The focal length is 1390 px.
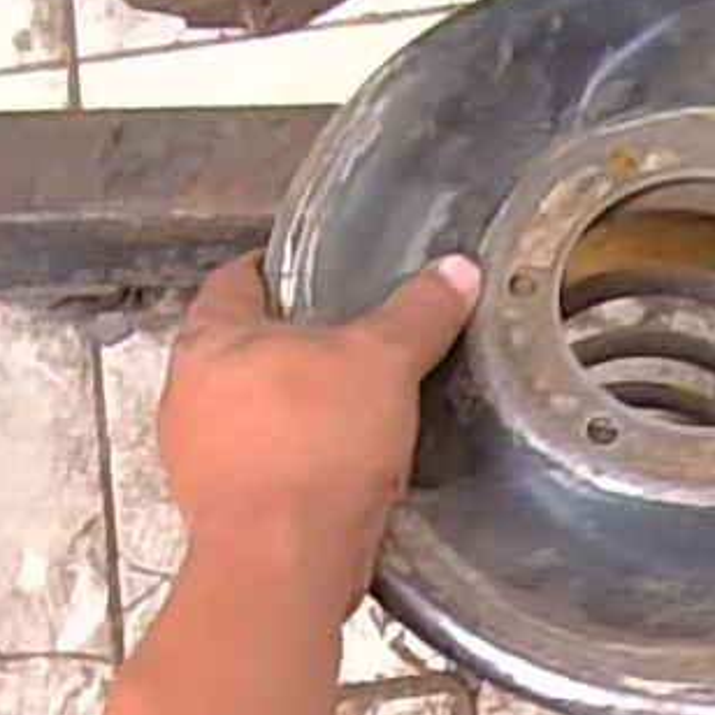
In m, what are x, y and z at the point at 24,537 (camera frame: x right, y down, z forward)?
(-0.173, 0.095, 0.734)

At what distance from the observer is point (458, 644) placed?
1.231 ft

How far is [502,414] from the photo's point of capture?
41.5cm

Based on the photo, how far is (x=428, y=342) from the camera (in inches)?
16.07

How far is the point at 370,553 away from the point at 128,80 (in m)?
0.540

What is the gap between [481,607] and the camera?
375 millimetres

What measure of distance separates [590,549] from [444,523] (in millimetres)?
44

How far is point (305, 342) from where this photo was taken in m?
0.391

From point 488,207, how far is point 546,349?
66mm

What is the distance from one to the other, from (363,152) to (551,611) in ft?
0.548

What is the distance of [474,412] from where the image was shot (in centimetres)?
42.3

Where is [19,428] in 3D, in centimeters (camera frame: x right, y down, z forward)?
(-18.0, 3.9, 75.9)

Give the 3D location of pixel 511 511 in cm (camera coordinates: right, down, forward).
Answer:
(4.6, 4.6, 40.8)

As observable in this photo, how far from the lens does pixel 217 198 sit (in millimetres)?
623

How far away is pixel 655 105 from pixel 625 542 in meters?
0.162

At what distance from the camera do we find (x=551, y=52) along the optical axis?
1.591ft

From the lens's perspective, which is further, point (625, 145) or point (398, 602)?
point (625, 145)

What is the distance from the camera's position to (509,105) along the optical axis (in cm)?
48.5

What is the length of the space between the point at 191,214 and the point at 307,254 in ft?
0.612
